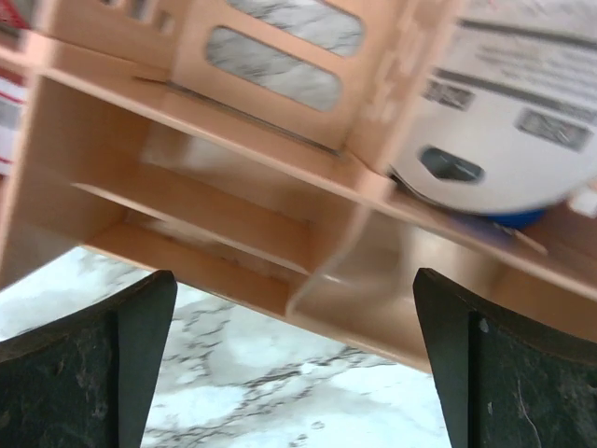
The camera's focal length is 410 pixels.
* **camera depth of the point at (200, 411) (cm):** 21.9
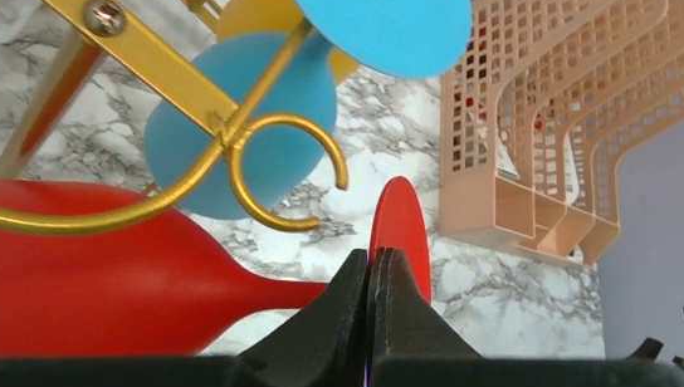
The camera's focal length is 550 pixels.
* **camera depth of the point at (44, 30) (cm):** 44.5
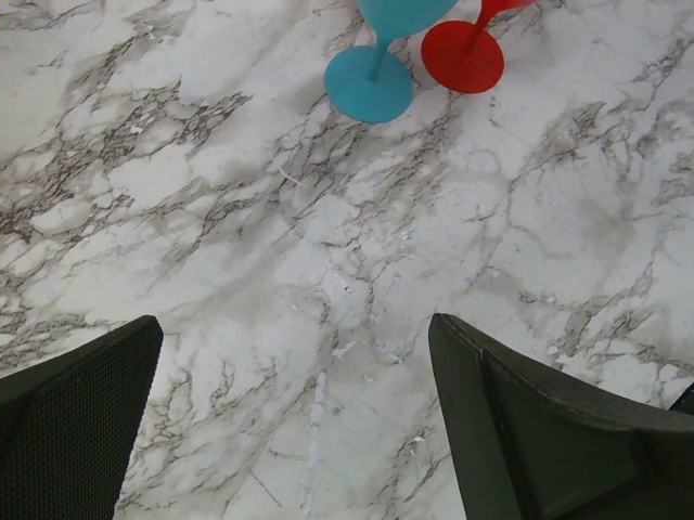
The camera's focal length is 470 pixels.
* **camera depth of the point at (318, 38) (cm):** 39.7
